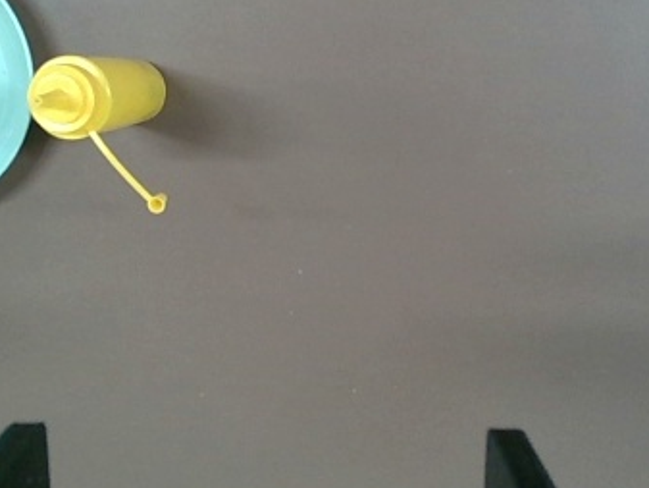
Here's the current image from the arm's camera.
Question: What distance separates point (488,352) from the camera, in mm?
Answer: approx. 591 millimeters

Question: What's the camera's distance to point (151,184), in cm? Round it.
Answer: approx. 57 centimeters

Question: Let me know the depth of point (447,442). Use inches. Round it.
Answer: approx. 24 inches

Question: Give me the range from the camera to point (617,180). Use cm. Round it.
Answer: approx. 56 centimeters

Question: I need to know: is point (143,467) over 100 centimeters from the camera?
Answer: no

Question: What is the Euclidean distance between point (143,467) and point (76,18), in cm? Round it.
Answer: approx. 36 centimeters

